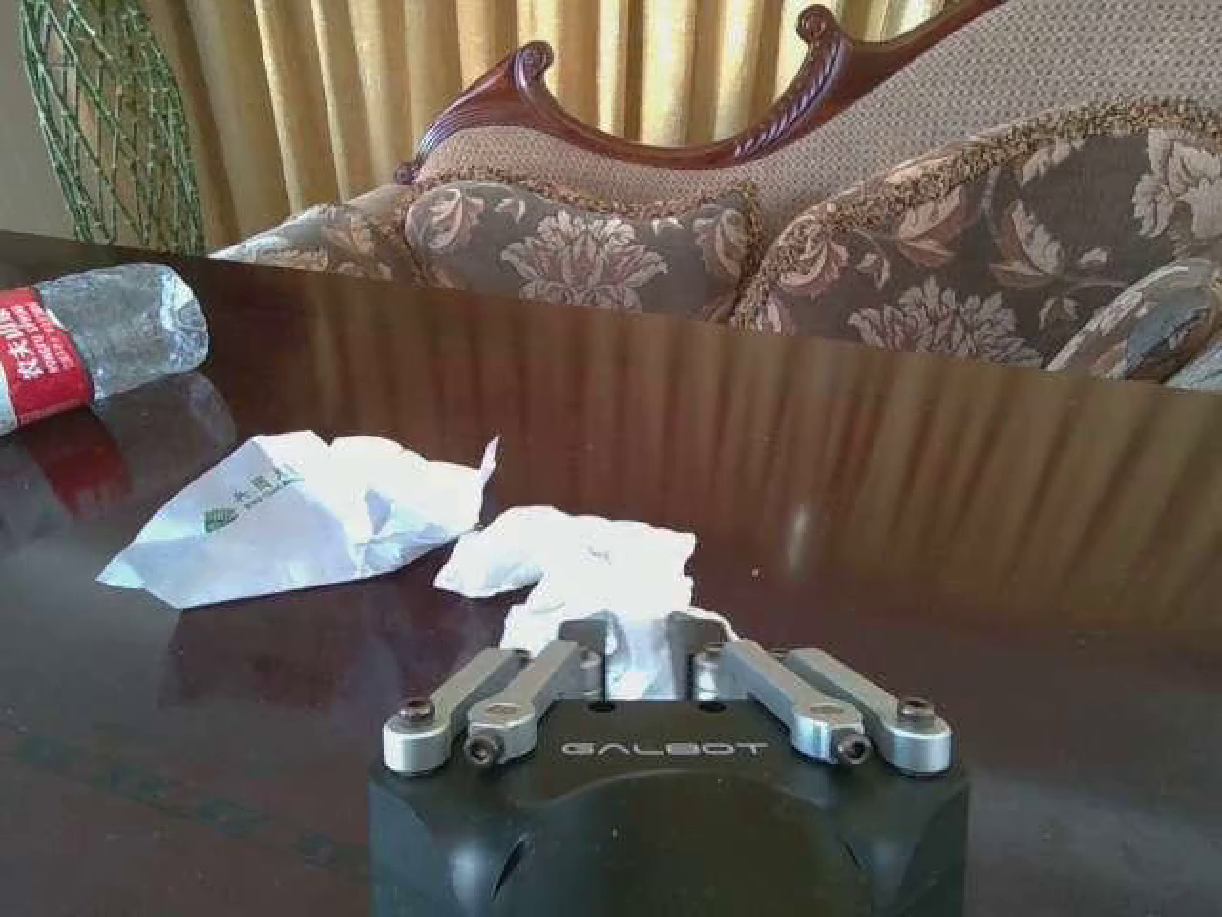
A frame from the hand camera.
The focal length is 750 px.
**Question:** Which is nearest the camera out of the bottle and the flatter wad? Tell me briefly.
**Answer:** The flatter wad.

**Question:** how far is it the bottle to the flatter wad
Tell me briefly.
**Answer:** Somewhere around 19.1 centimetres.

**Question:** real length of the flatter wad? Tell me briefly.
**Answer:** Around 13.0 centimetres long.

